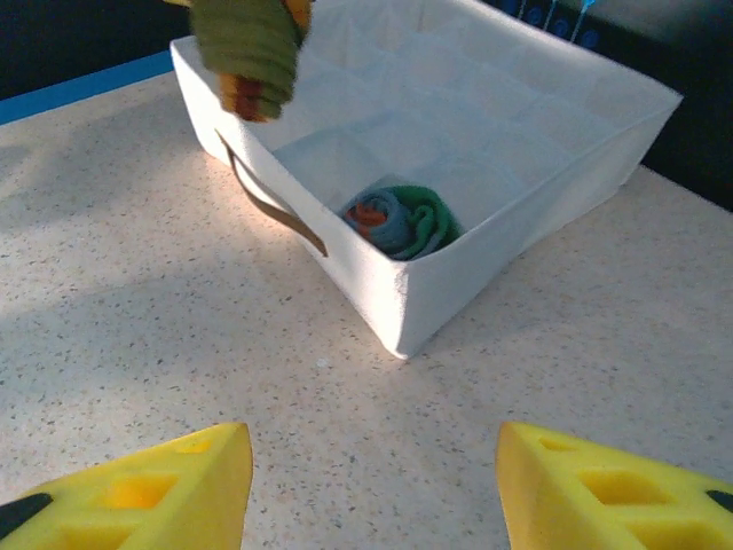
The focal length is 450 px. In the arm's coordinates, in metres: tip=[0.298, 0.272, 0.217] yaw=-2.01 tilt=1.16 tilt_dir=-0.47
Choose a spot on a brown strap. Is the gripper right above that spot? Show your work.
Brown strap: at (284, 218)
Going straight down, the gripper lands: below the picture
Offset right in the picture ~ -0.058 m
Offset up in the picture ~ 0.230 m
Picture right, in the arm's axes = (cos(yaw), sin(yaw)) = (cos(-2.01), sin(-2.01)) = (-0.425, -0.905)
Picture up, in the arm's axes = (-sin(yaw), cos(yaw)) = (0.905, -0.425)
Move = offset right * picture right + offset up * picture up = -0.058 * (-0.425, -0.905) + 0.230 * (0.905, -0.425) = (0.233, -0.045) m
Goal = tip + move = (0.298, 0.272) + (0.233, -0.045) = (0.531, 0.227) m
Distance to move = sqrt(0.233**2 + (-0.045)**2) = 0.237 m
Lined up (within 0.02 m)? 0.237 >= 0.02, so no
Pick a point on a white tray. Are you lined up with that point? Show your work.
White tray: at (458, 288)
Going straight down, the gripper lands: below the picture
Offset right in the picture ~ 0.068 m
Offset up in the picture ~ 0.160 m
Picture right, in the arm's axes = (cos(yaw), sin(yaw)) = (cos(-2.01), sin(-2.01)) = (-0.425, -0.905)
Picture up, in the arm's axes = (-sin(yaw), cos(yaw)) = (0.905, -0.425)
Move = offset right * picture right + offset up * picture up = 0.068 * (-0.425, -0.905) + 0.160 * (0.905, -0.425) = (0.116, -0.130) m
Goal = tip + move = (0.298, 0.272) + (0.116, -0.130) = (0.414, 0.142) m
Distance to move = sqrt(0.116**2 + (-0.130)**2) = 0.174 m
Lined up (within 0.02 m)? 0.174 >= 0.02, so no
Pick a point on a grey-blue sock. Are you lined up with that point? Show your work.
Grey-blue sock: at (401, 221)
Going straight down, the gripper lands: below the picture
Offset right in the picture ~ 0.025 m
Offset up in the picture ~ 0.177 m
Picture right, in the arm's axes = (cos(yaw), sin(yaw)) = (cos(-2.01), sin(-2.01)) = (-0.425, -0.905)
Picture up, in the arm's axes = (-sin(yaw), cos(yaw)) = (0.905, -0.425)
Move = offset right * picture right + offset up * picture up = 0.025 * (-0.425, -0.905) + 0.177 * (0.905, -0.425) = (0.150, -0.098) m
Goal = tip + move = (0.298, 0.272) + (0.150, -0.098) = (0.448, 0.174) m
Distance to move = sqrt(0.150**2 + (-0.098)**2) = 0.179 m
Lined up (within 0.02 m)? 0.179 >= 0.02, so no
